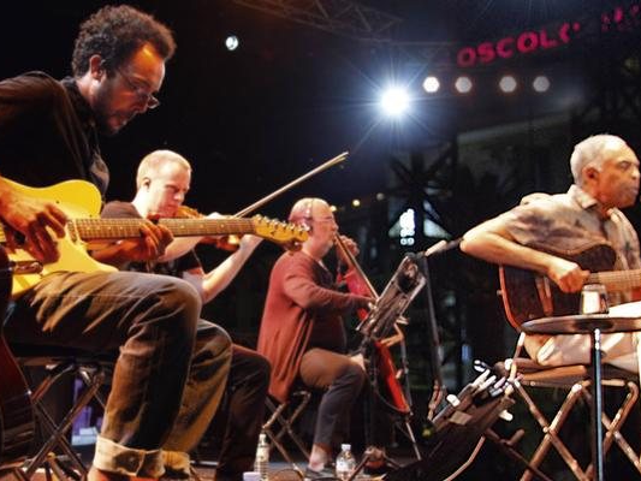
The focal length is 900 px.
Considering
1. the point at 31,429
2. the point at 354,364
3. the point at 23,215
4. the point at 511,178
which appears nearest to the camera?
the point at 31,429

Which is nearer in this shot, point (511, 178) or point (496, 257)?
point (496, 257)

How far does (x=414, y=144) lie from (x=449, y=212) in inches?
33.3

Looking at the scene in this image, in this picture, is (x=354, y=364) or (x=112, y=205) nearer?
(x=112, y=205)

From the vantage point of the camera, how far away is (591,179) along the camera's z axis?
4255 millimetres

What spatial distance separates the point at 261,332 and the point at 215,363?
2965mm

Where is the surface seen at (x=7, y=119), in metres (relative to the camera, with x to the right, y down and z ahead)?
(-0.92, -0.36, 2.68)

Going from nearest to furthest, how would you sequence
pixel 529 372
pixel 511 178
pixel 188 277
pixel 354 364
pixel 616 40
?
pixel 529 372 < pixel 188 277 < pixel 354 364 < pixel 616 40 < pixel 511 178

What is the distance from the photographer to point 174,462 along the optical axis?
265cm

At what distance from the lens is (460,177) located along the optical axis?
351 inches

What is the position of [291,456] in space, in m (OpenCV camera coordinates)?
(-0.23, 1.72, 7.15)

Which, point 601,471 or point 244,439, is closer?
point 601,471

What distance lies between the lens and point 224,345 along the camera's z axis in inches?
119

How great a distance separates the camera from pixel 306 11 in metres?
7.93

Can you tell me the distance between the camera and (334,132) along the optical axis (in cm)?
930

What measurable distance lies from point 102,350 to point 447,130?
6.79 meters

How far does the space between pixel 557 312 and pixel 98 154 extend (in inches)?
78.5

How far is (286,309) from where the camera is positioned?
19.2 ft

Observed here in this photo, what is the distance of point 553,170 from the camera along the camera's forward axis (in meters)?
8.24

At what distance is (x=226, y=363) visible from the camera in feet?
9.86

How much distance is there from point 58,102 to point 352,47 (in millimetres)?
6201

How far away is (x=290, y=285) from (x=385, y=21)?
3.64 metres

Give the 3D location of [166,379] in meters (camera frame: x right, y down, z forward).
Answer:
(-0.41, 0.37, 2.39)
